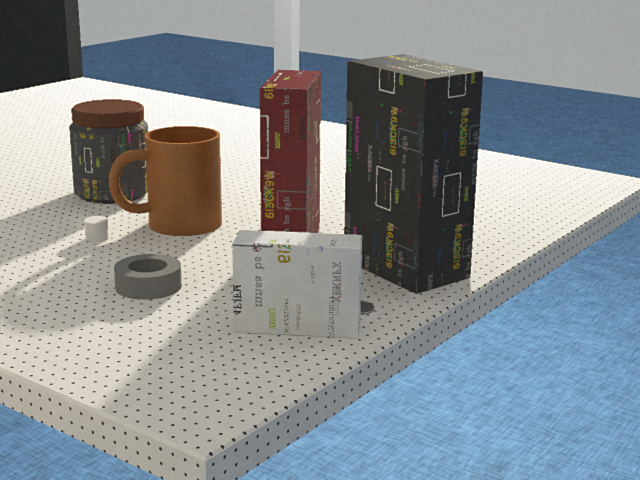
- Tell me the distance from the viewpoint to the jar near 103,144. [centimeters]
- Around 105.8 cm.
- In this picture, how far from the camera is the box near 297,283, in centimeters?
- Around 77.4 cm.
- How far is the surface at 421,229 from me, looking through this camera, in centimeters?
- Around 84.9 cm.
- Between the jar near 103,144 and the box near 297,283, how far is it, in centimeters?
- Around 37.0 cm.
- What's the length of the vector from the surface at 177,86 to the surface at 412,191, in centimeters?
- Around 473.5 cm.
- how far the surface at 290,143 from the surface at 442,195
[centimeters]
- Around 13.9 cm.
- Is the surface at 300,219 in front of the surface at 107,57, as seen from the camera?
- Yes.
